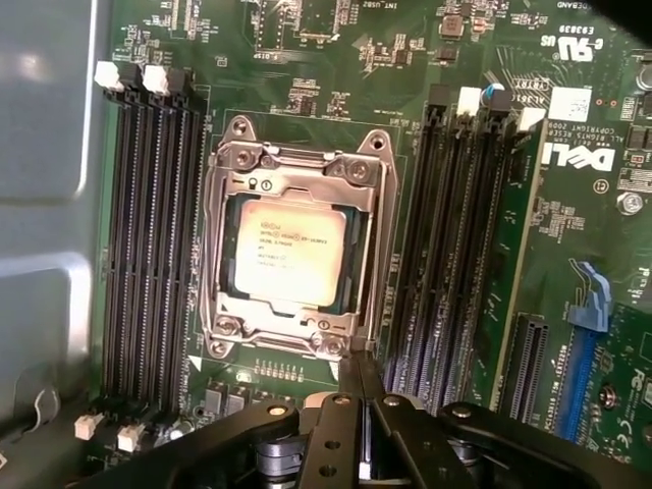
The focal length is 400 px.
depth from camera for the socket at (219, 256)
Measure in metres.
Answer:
0.16 metres from the camera.
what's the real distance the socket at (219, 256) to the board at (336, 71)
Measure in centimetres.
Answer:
I'd say 9 centimetres.
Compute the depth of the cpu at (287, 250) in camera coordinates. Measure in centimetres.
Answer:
About 16 centimetres from the camera.
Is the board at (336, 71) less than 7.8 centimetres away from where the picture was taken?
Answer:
no
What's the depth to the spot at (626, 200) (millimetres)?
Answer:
Estimated at 142 millimetres.
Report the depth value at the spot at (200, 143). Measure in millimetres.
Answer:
I'd say 165 millimetres.
